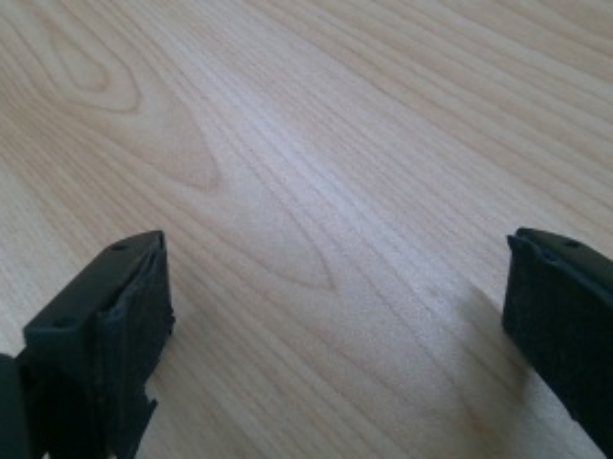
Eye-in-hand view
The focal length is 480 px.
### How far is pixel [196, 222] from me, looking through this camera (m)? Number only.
0.121

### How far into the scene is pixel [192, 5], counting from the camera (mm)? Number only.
162

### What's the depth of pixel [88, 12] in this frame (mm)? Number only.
159

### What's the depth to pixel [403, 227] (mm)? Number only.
123

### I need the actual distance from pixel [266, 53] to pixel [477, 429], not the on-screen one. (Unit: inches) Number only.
4.7

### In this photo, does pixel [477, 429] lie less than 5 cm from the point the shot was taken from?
no

